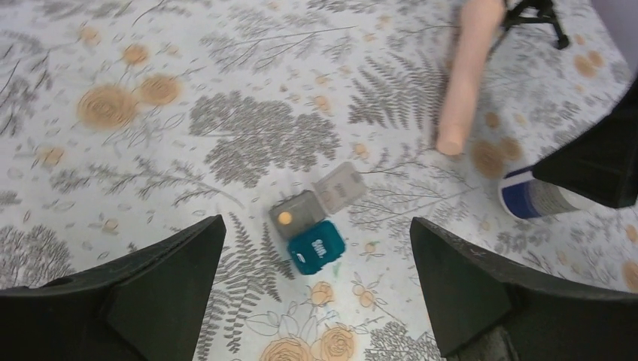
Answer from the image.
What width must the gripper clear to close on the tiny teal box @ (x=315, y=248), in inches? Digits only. 1.1
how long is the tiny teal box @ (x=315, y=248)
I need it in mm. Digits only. 40
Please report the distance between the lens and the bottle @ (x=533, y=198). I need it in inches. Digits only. 11.9
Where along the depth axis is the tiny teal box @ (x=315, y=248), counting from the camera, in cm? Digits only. 23.9
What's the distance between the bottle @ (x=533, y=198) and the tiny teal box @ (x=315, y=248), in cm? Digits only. 21.5
